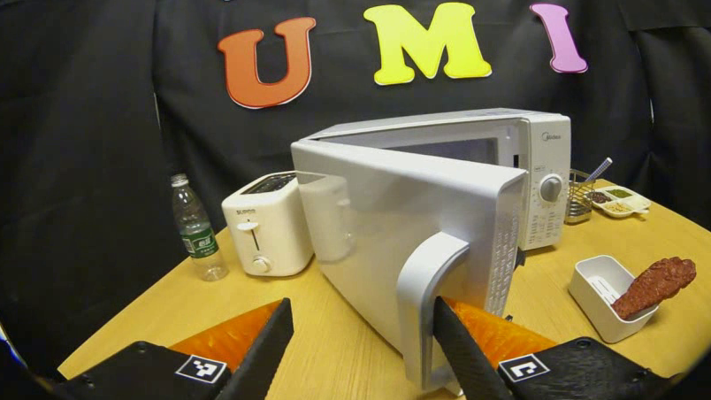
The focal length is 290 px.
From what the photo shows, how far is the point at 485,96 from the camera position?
67.6 cm

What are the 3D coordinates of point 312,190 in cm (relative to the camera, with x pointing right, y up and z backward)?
(-5.0, 1.2, -32.4)

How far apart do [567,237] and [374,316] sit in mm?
385

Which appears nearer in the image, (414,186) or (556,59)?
(414,186)

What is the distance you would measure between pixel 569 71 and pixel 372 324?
0.920m

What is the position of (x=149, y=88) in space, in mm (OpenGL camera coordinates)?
(-635, 367, -627)

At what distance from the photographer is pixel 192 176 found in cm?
77.8

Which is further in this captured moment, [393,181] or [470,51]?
[470,51]

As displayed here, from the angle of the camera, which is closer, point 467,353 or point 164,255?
point 467,353

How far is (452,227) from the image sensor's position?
0.136 m

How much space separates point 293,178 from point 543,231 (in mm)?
442

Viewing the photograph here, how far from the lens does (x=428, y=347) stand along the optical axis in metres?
0.136

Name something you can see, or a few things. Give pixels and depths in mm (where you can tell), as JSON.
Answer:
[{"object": "toaster", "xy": [265, 224], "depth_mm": 407}, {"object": "wire basket", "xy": [579, 197]}, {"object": "small tray", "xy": [606, 286]}, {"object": "half-open microwave door", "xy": [407, 228], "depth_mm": 171}, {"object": "door handle", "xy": [424, 299], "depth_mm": 125}, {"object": "water bottle", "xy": [197, 228]}]

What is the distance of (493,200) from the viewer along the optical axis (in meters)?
0.111

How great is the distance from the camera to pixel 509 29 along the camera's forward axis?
0.600m

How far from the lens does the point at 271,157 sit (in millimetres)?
750

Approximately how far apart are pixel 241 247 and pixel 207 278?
0.106 meters

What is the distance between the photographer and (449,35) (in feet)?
2.085
